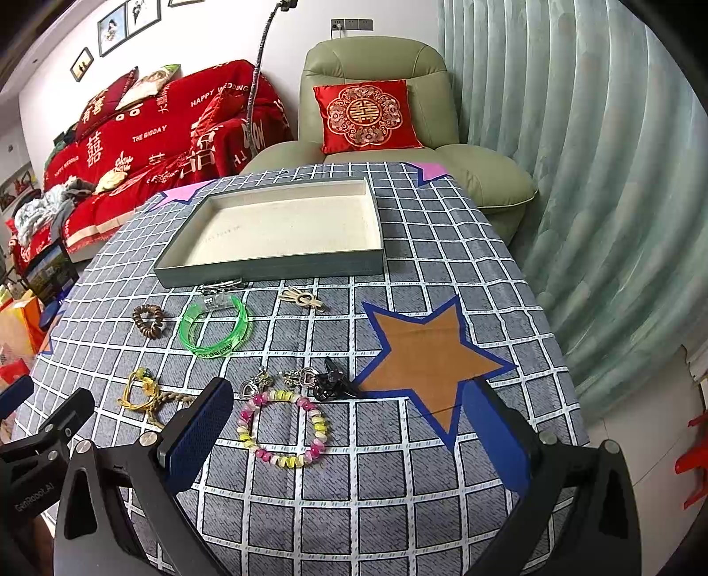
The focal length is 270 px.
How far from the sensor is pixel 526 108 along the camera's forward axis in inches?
23.93

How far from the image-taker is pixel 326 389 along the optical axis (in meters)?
0.206

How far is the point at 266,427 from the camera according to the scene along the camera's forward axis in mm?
193

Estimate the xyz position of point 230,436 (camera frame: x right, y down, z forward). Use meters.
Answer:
(-0.094, 0.108, 0.188)

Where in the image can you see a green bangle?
(213, 327)

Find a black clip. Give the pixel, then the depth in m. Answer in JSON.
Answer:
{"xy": [330, 384], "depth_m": 0.207}

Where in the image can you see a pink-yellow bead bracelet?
(283, 428)

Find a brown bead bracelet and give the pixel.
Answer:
(149, 320)

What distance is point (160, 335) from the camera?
258 mm

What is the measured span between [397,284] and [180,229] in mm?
324

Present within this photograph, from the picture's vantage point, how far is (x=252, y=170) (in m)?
0.744

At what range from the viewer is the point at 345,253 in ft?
0.924

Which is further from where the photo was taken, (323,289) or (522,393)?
(323,289)

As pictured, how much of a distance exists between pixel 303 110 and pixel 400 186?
964 millimetres

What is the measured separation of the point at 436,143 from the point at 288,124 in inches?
35.54

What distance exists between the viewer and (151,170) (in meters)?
1.017

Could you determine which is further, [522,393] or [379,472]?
[522,393]

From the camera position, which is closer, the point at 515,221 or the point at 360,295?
the point at 360,295

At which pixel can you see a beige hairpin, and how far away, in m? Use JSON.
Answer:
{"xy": [303, 298], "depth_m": 0.283}

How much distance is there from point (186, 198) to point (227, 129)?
1.718 ft

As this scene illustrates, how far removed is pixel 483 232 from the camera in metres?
0.358

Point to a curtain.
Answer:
(598, 177)

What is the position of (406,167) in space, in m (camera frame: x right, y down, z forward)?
(0.134, -0.303, 0.544)
